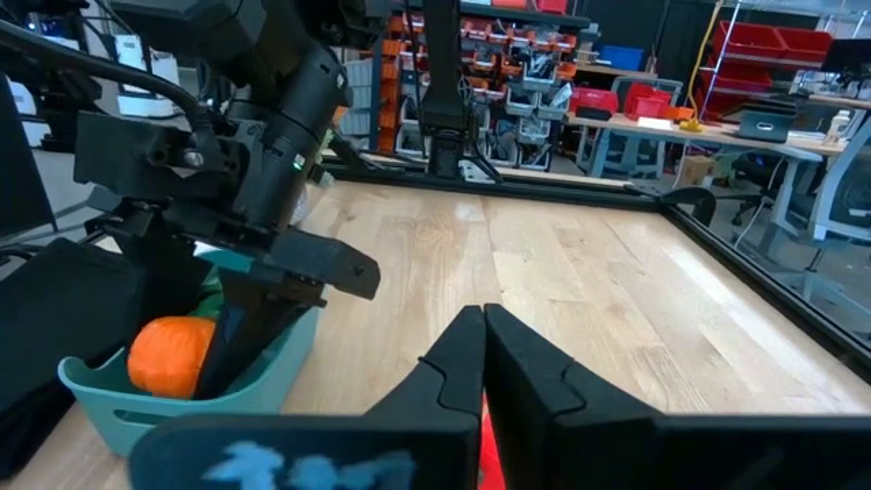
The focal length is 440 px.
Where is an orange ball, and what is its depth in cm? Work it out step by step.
Position in the image: (170, 345)
Edges: (134, 341), (202, 363)
Span in the image = √((202 − 134)² + (363 − 341)²) = 71 px
Physical span ≈ 3.8 cm
Distance from the camera = focal length × physical span / span in the image = 440 × 3.8 / 71 = 23.5 cm
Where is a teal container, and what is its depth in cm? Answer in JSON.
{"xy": [125, 413], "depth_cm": 21.4}
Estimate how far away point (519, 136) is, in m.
2.12
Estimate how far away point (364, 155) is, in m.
0.75
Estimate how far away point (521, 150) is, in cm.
217.5
